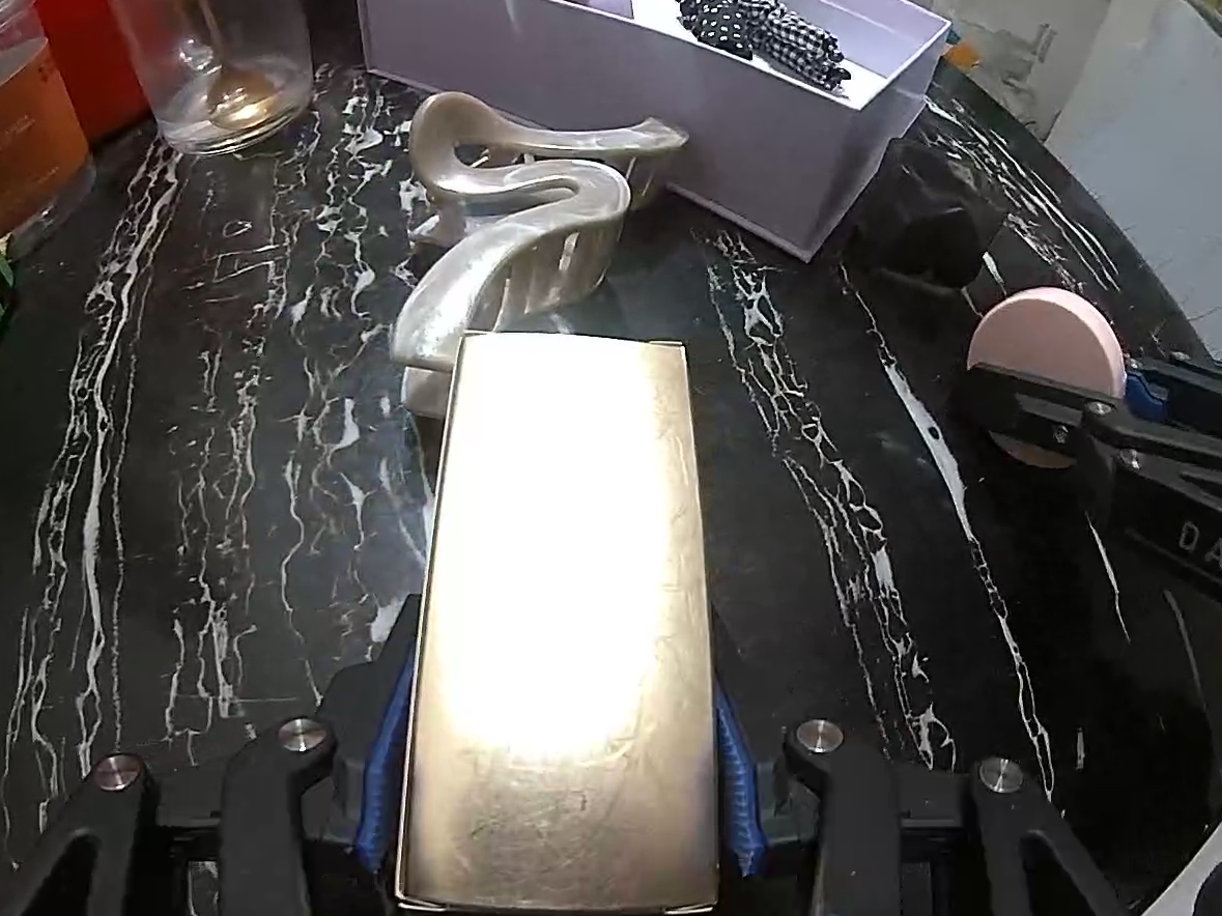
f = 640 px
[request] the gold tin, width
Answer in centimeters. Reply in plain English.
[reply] The width across the gold tin works out to 4.3 cm.
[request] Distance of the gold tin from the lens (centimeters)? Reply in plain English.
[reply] The camera is separated from the gold tin by 9.2 cm.
